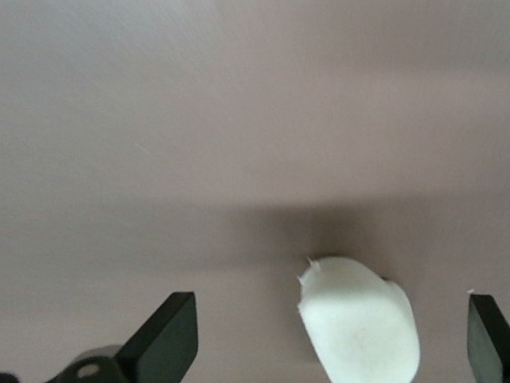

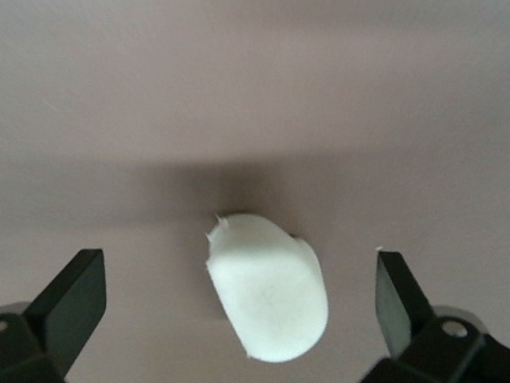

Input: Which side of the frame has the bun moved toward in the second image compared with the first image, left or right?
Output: left
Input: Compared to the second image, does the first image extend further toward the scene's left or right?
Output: left
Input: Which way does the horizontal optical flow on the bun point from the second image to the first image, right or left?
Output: right
